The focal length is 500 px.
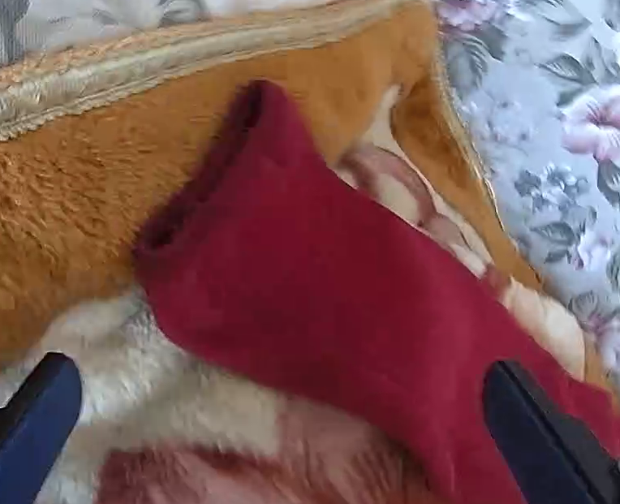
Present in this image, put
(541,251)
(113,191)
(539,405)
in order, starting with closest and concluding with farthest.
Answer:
(539,405) → (113,191) → (541,251)

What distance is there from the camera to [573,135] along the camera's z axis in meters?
0.333

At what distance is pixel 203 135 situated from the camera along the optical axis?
0.480ft

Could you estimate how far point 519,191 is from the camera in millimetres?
364

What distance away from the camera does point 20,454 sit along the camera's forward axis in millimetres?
78

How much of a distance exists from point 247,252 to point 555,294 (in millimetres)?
333

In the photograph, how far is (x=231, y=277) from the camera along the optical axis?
0.144m

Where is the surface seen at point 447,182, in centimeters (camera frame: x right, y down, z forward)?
(9.3, -4.6, 32.7)

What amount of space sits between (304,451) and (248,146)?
10.3 cm

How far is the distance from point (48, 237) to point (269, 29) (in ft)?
0.358

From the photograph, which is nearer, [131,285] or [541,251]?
[131,285]

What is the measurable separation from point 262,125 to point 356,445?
0.392 feet

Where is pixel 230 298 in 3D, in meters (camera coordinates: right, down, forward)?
(-0.023, 0.014, 0.145)

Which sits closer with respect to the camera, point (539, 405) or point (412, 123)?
point (539, 405)

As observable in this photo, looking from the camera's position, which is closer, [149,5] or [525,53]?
[149,5]

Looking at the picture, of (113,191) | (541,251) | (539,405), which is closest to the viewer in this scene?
(539,405)

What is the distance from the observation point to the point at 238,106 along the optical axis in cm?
15.6

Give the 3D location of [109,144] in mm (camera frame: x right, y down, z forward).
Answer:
(-53, -28, 122)

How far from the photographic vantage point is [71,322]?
125mm

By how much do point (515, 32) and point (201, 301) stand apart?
0.988 ft

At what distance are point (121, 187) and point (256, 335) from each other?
0.059 m

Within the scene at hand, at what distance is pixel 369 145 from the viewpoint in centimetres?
27.1

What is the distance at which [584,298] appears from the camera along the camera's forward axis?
38.1cm
